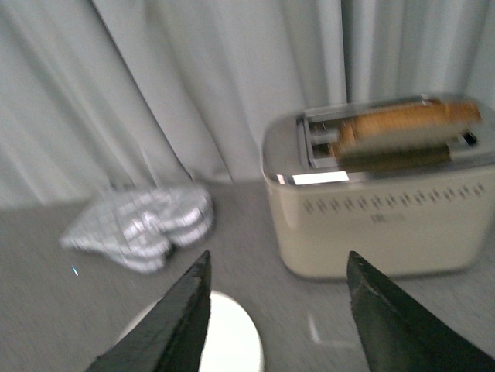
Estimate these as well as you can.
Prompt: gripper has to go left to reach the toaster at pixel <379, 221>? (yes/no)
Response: no

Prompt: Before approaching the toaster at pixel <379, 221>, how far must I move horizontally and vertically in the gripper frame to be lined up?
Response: right: 0.126 metres and down: 0.116 metres

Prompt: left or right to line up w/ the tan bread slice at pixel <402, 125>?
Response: right

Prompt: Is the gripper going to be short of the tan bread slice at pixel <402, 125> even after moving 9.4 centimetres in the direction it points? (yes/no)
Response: yes

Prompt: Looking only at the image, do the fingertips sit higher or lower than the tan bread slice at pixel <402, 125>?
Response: lower

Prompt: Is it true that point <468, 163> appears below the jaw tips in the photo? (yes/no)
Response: no

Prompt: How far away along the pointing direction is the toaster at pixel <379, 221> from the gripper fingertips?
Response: around 0.181 metres

